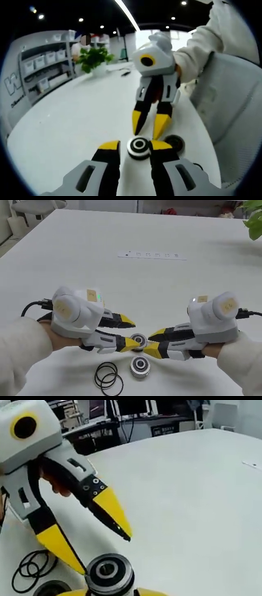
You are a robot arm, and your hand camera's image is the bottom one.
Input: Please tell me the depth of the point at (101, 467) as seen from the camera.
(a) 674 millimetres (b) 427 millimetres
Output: (b) 427 millimetres
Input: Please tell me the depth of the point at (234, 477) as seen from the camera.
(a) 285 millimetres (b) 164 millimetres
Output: (a) 285 millimetres
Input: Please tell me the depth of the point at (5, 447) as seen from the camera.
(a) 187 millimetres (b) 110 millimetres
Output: (b) 110 millimetres
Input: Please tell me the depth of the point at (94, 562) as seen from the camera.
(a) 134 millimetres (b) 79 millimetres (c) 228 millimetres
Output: (a) 134 millimetres
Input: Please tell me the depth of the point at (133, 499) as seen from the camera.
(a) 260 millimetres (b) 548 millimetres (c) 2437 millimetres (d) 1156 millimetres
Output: (a) 260 millimetres
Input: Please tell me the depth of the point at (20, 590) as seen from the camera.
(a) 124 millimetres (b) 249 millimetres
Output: (a) 124 millimetres
